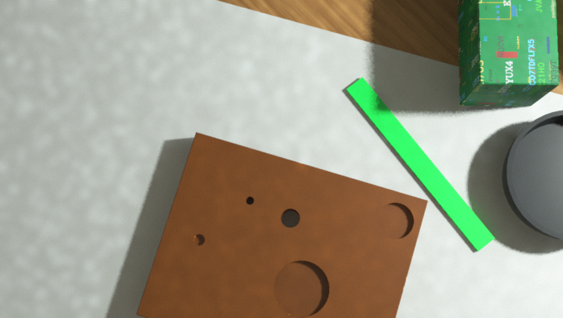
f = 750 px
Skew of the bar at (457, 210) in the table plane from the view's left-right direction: 52°
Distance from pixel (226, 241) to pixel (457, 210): 0.16 metres
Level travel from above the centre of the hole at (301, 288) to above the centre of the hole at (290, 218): 0.05 metres
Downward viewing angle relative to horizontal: 81°
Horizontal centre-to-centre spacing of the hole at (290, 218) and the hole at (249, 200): 0.03 metres
